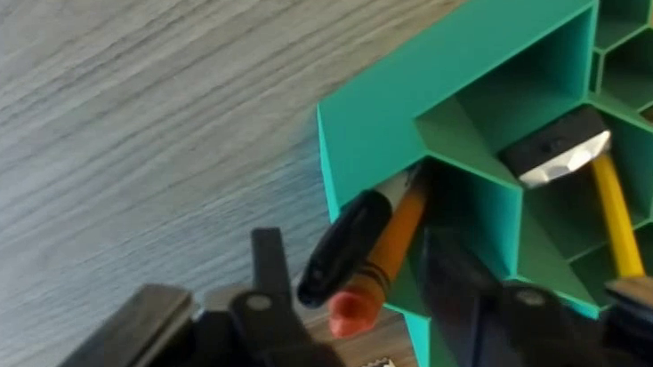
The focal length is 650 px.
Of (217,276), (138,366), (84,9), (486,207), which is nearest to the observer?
(138,366)

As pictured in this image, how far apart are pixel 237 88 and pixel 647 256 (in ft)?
0.531

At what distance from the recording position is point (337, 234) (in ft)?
0.594

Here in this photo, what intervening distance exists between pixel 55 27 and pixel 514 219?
182mm

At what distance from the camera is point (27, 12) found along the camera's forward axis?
0.801 feet

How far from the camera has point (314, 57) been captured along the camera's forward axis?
0.847 feet

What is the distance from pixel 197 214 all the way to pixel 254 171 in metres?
0.034

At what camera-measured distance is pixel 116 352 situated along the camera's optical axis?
0.342 ft

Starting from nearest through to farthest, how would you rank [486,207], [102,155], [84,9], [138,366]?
[138,366]
[486,207]
[84,9]
[102,155]

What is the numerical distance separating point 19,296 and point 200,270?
92 millimetres

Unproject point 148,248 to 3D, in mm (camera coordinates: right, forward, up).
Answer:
(-82, 293, -30)

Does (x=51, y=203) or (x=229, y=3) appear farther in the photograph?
(x=51, y=203)

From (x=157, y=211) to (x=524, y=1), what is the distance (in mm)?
168

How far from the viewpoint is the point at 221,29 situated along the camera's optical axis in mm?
251

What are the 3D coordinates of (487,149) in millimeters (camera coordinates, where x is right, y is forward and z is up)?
(50, 214, 10)

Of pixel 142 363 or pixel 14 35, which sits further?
pixel 14 35

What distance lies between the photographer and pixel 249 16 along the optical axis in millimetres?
250

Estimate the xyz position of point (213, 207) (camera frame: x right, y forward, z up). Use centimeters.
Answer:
(-5.0, 28.5, -1.1)

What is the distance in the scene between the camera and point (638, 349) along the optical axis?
122 mm

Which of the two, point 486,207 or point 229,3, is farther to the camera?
point 229,3

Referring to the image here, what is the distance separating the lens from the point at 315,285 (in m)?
0.167

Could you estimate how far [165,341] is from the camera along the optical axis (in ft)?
0.354

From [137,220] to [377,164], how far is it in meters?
0.134
